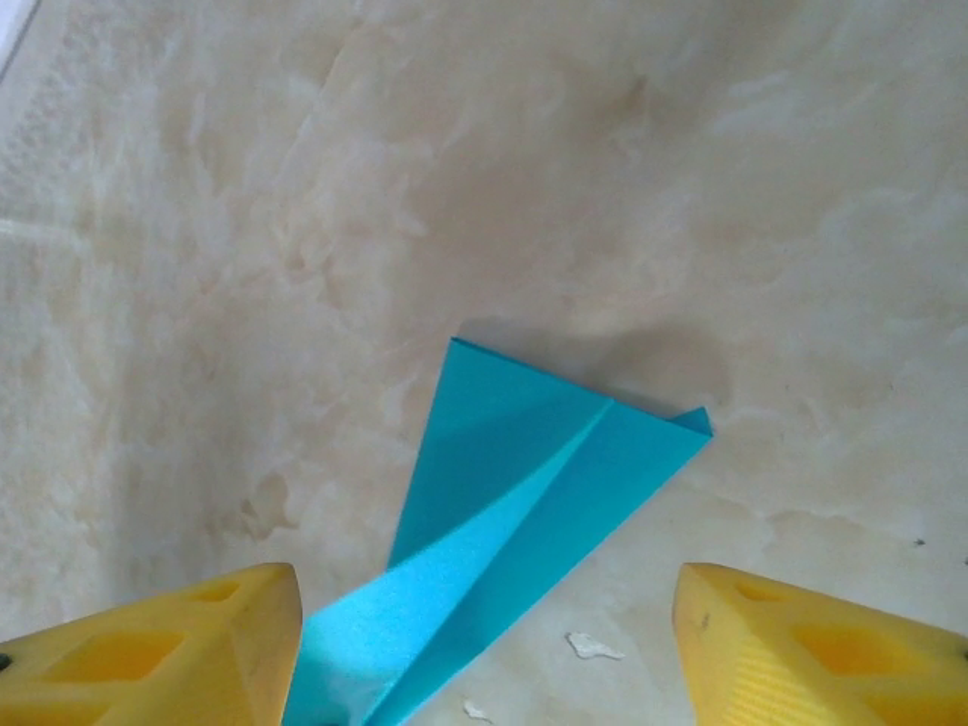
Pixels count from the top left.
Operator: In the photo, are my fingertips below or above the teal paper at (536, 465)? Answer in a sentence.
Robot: The fingertips appear below the teal paper at (536, 465) in the photo.
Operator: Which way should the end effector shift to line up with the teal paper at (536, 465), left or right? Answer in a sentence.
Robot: Relative to the end effector, the teal paper falls on the right.
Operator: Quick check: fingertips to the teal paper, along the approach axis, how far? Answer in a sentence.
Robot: The along-axis distance from the fingertips to the teal paper works out to 3 inches.
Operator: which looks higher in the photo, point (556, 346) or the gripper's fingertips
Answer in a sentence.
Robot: Point (556, 346) is higher in the photo.
